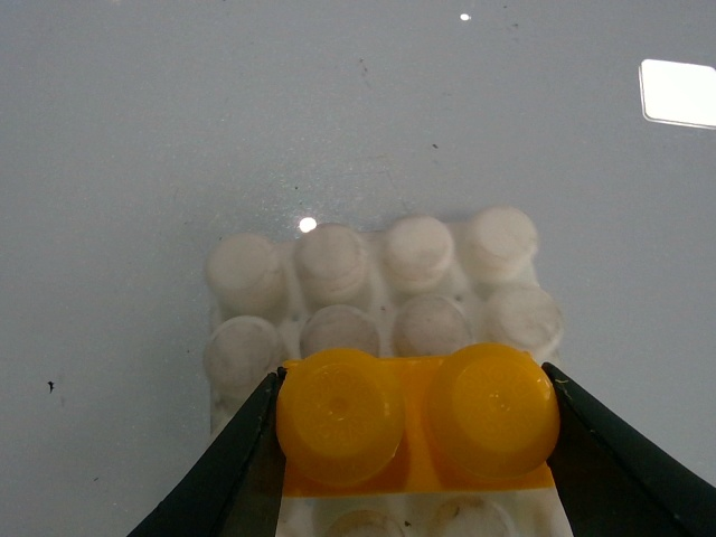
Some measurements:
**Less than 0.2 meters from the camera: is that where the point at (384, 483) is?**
Yes

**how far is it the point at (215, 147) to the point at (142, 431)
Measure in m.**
Around 0.128 meters, point to point.

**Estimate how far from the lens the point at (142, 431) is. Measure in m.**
Somewhere near 0.164 meters.

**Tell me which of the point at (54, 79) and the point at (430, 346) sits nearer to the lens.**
The point at (430, 346), by the look of it.

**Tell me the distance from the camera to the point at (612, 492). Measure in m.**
The point at (612, 492) sits about 0.070 meters away.

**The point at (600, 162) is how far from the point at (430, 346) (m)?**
Somewhere around 0.129 meters.

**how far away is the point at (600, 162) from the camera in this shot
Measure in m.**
Depth: 0.207 meters.

